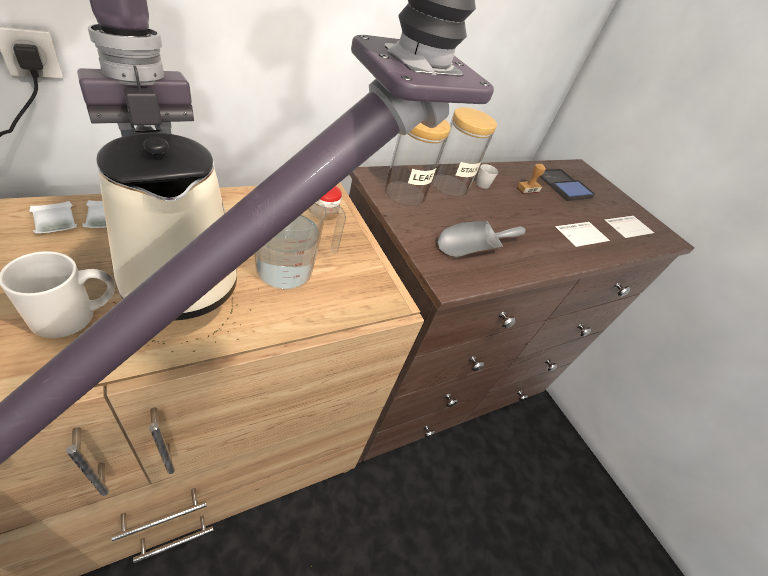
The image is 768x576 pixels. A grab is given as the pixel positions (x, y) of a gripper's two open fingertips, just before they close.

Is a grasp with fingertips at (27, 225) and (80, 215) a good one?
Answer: Yes

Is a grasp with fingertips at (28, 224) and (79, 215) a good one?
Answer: Yes

